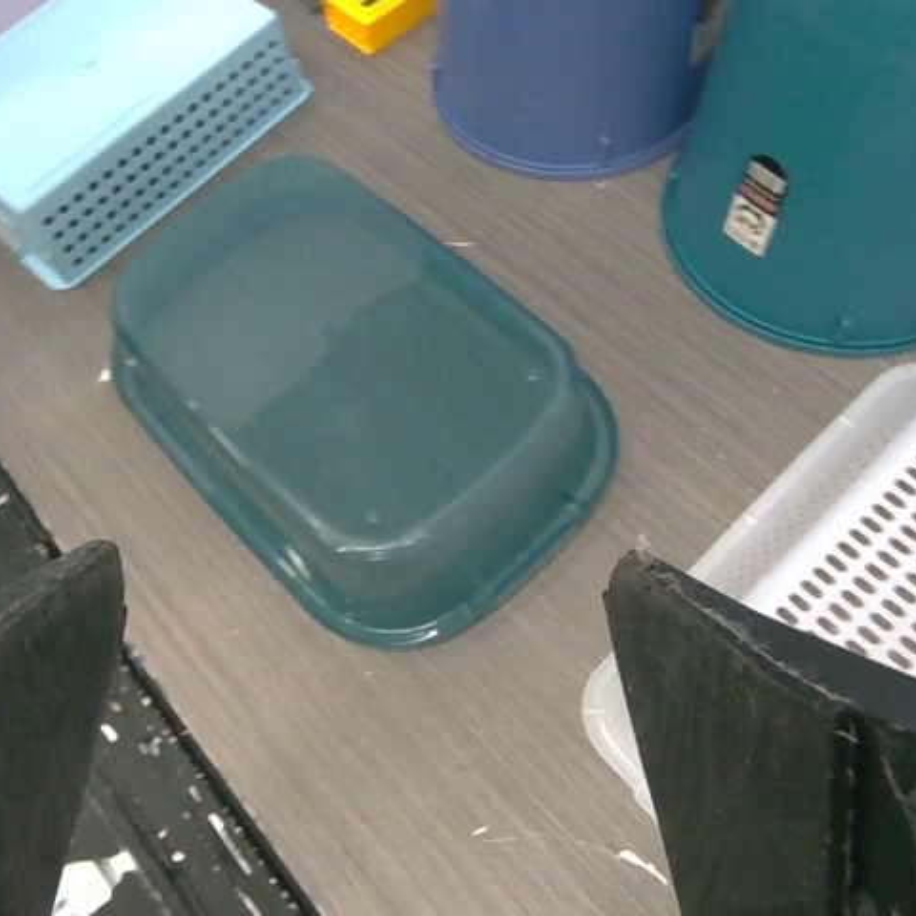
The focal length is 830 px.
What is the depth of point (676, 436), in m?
0.549
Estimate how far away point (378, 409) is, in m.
0.493
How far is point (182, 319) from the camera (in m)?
0.545
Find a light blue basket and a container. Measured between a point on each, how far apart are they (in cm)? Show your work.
Light blue basket: at (119, 96), depth ≈ 64.8 cm
Container: at (371, 409), depth ≈ 49.4 cm
Gap across the image ≈ 32.7 cm
Depth gap = 64.8 − 49.4 = 15.4 cm
Distance = √(gap across the image² + depth gap²) = √(32.7² + 15.4²) = 36.1 cm
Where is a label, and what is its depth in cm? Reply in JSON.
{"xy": [758, 195], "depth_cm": 49.9}
